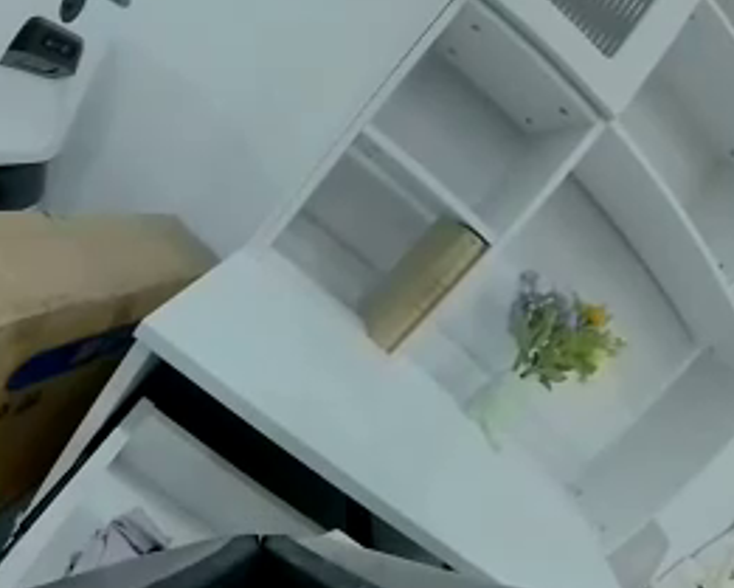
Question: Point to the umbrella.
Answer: I can't spot any umbrella.

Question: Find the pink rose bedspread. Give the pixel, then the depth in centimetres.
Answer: I don't see the pink rose bedspread anywhere in the frame.

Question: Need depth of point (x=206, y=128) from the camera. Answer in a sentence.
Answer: The camera is 84 centimetres from point (x=206, y=128).

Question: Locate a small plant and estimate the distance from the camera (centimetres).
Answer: (x=563, y=333), 82 centimetres

